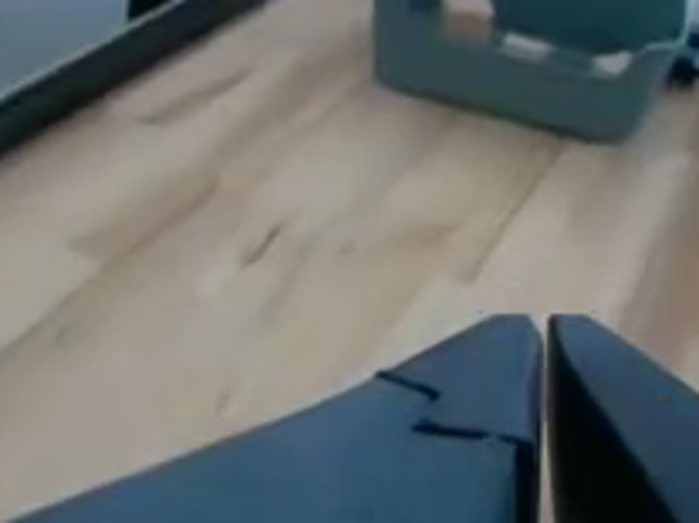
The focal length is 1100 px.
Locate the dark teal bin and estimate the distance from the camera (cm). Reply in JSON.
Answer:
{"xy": [498, 89], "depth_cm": 68.2}

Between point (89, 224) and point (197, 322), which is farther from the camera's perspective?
point (89, 224)

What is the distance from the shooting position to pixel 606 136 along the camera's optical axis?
0.685 metres

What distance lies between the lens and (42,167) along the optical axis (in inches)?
22.92

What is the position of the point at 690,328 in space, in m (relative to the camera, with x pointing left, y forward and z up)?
(-0.175, 0.552, -0.034)

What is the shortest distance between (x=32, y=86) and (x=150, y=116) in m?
0.067

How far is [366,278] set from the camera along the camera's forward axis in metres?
0.548

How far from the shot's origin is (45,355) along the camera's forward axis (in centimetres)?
47.4

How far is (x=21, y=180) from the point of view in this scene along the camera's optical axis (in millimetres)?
572

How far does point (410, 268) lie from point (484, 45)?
0.186m

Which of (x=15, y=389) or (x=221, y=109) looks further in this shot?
(x=221, y=109)

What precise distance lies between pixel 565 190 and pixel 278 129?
173mm

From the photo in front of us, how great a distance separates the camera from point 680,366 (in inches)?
20.72

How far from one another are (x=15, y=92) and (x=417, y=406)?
1.839 feet

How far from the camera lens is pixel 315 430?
3.03 inches

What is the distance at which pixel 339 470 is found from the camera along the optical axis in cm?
7.0

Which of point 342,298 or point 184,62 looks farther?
point 184,62

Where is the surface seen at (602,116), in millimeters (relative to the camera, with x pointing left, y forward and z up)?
(-160, 674, 92)
